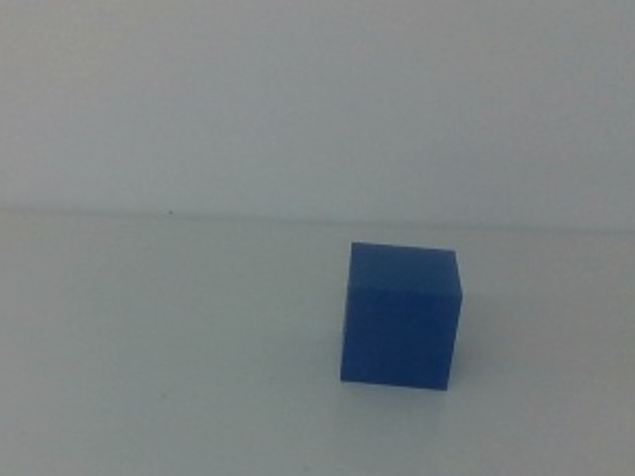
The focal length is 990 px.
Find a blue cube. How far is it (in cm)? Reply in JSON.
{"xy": [402, 278], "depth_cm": 44.8}
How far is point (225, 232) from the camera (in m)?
0.63
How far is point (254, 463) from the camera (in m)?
0.42
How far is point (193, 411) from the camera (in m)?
0.45
